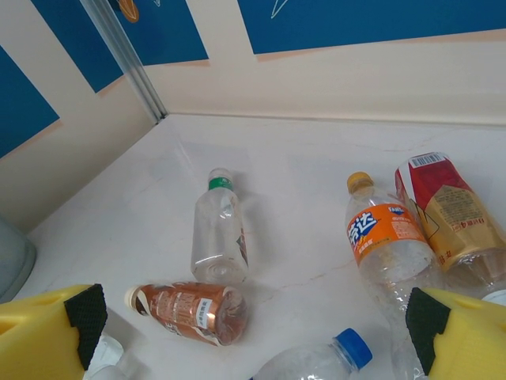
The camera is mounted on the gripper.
If the photo is cropped starting at the upper edge, would the blue-capped bottle located at [316, 360] be removed before the orange-labelled bottle located at [387, 237]? no
If one person said the orange-labelled bottle located at [387, 237] is left of the brown bottle located at [190, 311] and another said the brown bottle located at [190, 311] is left of the orange-labelled bottle located at [387, 237], which claim would be right, the first claim or the second claim? the second claim
If the picture were mirrored vertically, on which side of the orange-labelled bottle located at [387, 237] would the green-capped bottle located at [217, 233] show up, right or left? left
From the viewpoint of someone facing the lens, which side is the red-labelled bottle located at [443, 206] on when compared to the green-capped bottle located at [217, 233], left or right? left
If the arm must approach the brown bottle located at [190, 311] from the side without crossing over the red-labelled bottle located at [443, 206] in the image, should it come from the right or left? left
Suppose the photo is turned upside down. Does the blue-capped bottle located at [316, 360] end up nearer the top than the green-capped bottle located at [217, 233]? yes
